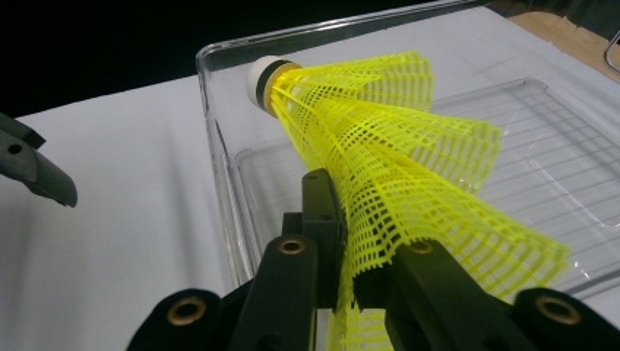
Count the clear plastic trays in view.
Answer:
One
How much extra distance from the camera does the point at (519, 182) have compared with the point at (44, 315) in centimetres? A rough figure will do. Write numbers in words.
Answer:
Four centimetres
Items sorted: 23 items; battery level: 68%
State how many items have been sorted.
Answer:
23 items
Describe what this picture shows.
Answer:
A black gripper is over yellow mesh shuttlecocks stacked together in a clear plastic tray on a white surface.
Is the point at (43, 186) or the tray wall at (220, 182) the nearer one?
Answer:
The point at (43, 186)
